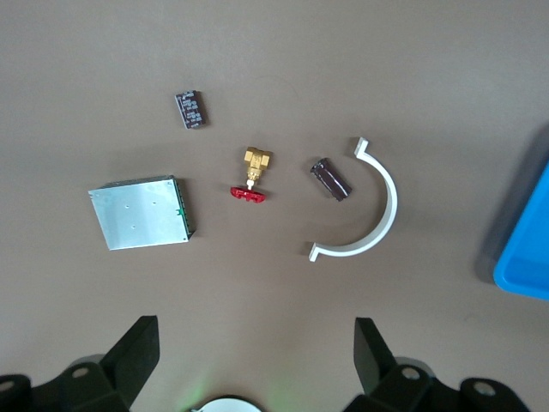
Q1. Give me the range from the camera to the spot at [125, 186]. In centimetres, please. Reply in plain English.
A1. The estimated depth of the spot at [125, 186] from the camera is 47.6 cm.

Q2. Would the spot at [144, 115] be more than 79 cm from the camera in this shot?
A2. nope

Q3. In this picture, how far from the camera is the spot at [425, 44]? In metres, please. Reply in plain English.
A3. Measured from the camera, the spot at [425, 44] is 0.427 m away.

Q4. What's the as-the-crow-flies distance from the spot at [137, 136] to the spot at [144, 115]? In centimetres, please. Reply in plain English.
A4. The direct distance between the spot at [137, 136] and the spot at [144, 115] works out to 3.2 cm.

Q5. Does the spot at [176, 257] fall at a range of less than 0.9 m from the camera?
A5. yep

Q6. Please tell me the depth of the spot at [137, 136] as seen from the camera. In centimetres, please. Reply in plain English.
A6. From where the picture was taken, the spot at [137, 136] is about 48.7 cm away.

